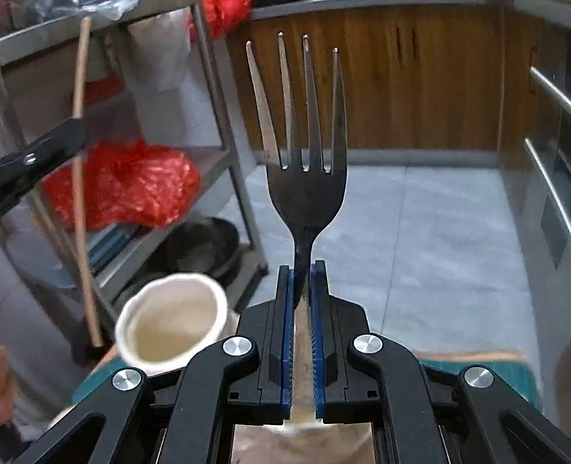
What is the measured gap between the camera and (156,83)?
98.7cm

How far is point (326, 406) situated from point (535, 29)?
3.553ft

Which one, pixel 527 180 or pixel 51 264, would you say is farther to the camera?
pixel 527 180

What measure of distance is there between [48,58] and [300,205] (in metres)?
0.940

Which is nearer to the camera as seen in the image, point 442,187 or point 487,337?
point 487,337

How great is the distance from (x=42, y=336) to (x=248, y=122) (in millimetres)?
1338

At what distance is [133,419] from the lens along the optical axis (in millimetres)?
60

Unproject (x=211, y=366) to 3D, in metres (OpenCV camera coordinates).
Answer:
(-0.016, 0.030, 0.074)

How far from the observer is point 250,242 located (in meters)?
1.124

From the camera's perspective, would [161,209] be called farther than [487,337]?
No

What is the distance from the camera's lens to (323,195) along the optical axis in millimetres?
131

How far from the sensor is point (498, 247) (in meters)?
1.067

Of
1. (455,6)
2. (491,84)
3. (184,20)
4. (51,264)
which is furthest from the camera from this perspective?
(491,84)

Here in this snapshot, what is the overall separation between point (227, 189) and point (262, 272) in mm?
558

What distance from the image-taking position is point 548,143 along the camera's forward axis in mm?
722

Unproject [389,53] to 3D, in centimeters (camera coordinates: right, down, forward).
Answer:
(41.7, -71.4, 127.0)

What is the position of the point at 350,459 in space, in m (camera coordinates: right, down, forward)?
(0.048, 0.182, 0.238)

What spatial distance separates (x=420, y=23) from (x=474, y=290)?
101.0 centimetres

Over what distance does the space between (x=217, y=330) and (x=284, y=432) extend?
0.238 feet

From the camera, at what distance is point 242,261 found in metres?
1.097

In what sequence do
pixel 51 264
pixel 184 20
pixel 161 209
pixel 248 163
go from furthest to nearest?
pixel 248 163
pixel 184 20
pixel 161 209
pixel 51 264

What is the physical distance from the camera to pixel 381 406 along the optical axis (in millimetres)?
66

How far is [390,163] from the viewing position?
62.39 inches
